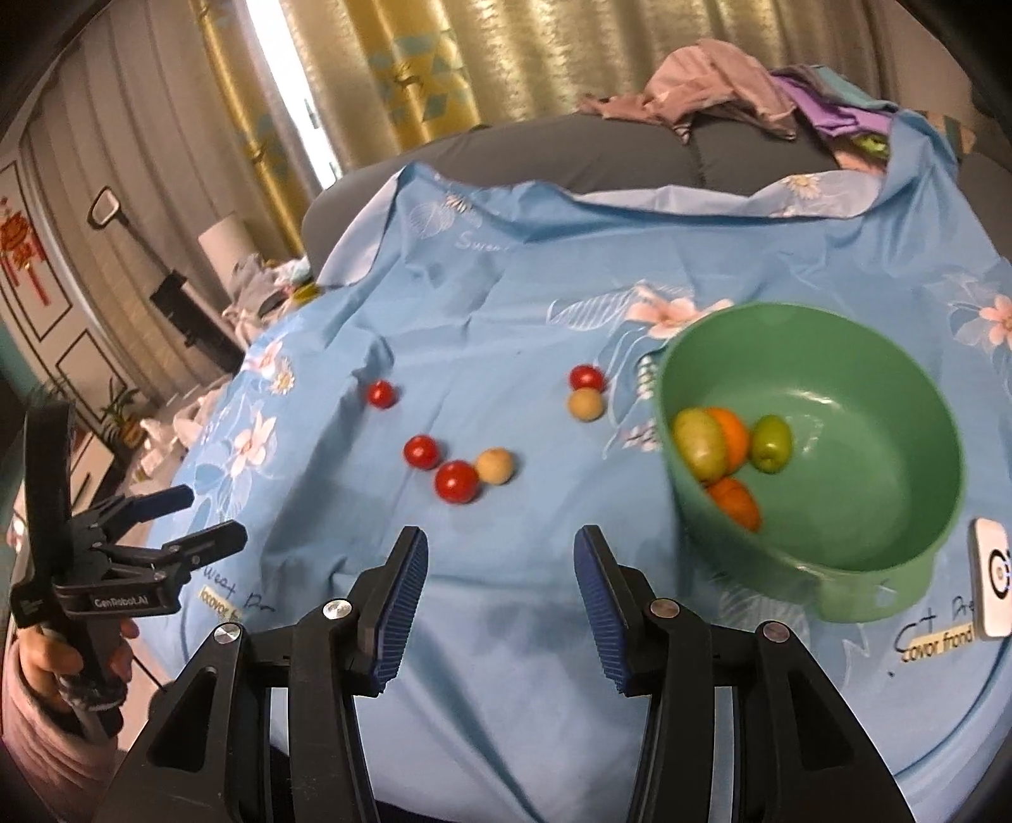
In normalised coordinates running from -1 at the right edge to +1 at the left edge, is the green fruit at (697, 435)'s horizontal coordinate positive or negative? negative
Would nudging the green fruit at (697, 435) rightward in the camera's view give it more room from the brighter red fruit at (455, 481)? yes
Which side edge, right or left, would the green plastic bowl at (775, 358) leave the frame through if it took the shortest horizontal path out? right
